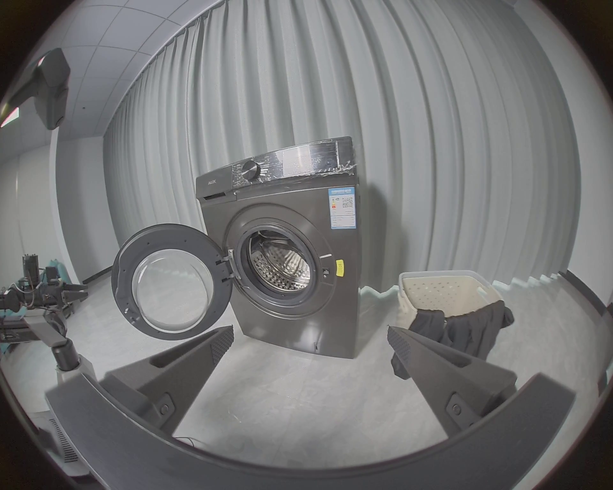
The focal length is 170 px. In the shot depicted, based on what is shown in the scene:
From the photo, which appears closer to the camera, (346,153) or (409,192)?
(346,153)

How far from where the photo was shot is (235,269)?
2.142 feet

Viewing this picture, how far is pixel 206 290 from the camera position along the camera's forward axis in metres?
0.563

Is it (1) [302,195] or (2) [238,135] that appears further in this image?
(2) [238,135]

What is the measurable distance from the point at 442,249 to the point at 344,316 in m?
0.804

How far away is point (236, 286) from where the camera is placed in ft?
2.246

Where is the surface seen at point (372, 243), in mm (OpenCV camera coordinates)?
(413, -6, 1005)

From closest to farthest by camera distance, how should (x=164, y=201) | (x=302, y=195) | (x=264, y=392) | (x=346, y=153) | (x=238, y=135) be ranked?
(x=346, y=153) → (x=302, y=195) → (x=264, y=392) → (x=238, y=135) → (x=164, y=201)

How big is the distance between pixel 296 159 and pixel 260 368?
857 mm

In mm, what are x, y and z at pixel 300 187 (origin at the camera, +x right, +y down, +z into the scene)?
(-18, -158, 444)

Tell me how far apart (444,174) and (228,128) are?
4.676 feet

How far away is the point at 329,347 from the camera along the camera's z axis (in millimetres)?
638

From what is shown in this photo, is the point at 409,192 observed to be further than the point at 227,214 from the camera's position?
Yes

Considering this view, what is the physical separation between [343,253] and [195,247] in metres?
0.506

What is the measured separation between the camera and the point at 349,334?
1.895 ft

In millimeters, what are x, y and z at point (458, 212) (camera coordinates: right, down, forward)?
(867, -185, 736)

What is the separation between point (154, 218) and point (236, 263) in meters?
1.812

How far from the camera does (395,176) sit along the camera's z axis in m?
0.819

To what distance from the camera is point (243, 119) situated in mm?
914

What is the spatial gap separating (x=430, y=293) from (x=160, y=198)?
2370 millimetres

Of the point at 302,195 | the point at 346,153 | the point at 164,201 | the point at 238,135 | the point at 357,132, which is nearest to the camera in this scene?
the point at 346,153

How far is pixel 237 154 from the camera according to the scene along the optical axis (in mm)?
1044

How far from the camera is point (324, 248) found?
493mm
